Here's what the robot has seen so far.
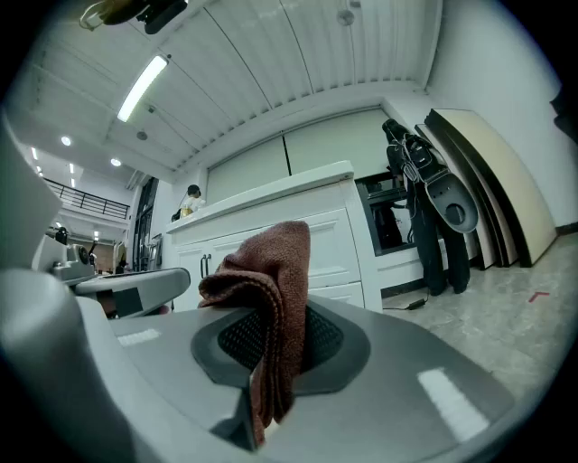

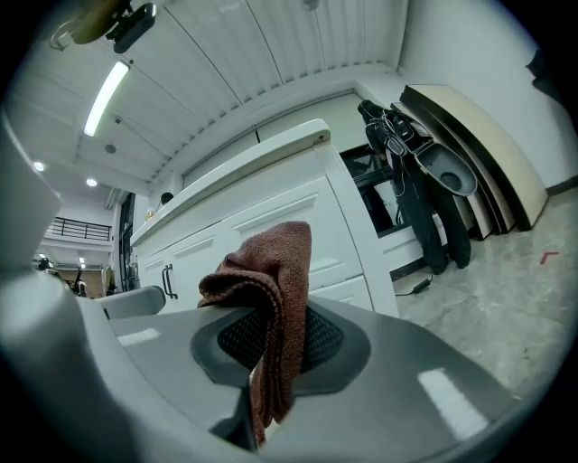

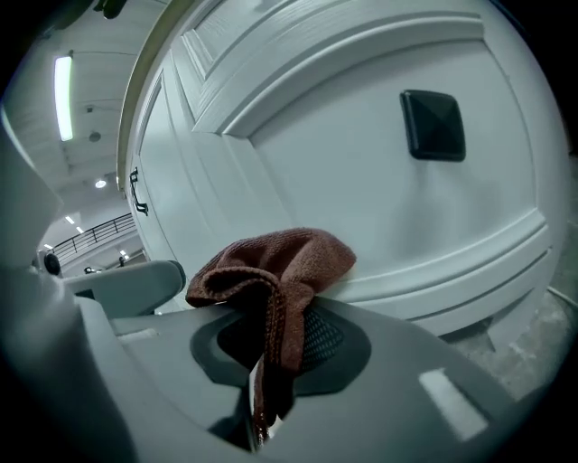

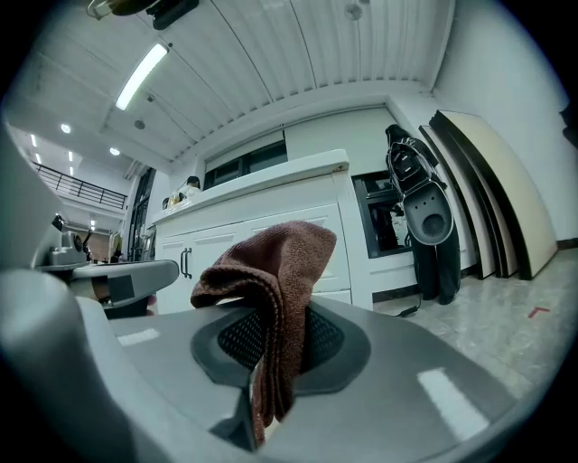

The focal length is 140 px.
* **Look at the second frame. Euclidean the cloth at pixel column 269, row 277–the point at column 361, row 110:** 1.63 m
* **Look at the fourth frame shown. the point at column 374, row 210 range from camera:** 1.42 m
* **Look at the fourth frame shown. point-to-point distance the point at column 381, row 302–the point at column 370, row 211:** 0.98 m
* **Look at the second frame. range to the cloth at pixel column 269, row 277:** 0.08 m
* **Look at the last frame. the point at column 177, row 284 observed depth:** 0.49 m
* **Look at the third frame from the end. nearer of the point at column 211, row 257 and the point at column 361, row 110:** the point at column 211, row 257
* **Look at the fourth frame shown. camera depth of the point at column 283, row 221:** 0.38 m
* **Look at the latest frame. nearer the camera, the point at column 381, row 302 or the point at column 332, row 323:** the point at column 332, row 323
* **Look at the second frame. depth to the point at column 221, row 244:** 0.34 m
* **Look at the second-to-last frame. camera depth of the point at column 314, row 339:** 0.07 m
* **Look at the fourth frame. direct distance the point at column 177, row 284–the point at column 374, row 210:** 1.84 m
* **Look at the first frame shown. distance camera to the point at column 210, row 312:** 0.06 m
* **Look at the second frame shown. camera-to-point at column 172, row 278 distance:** 0.39 m
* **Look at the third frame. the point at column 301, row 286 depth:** 0.08 m
